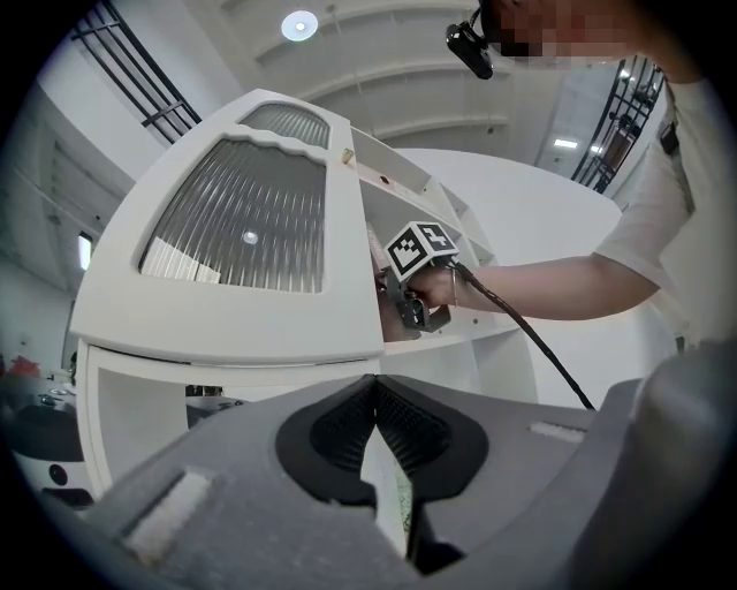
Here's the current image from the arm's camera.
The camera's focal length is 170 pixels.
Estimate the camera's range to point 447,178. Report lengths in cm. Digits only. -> 108.3
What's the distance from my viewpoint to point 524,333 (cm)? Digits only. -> 53.4
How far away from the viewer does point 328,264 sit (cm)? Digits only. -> 17.7
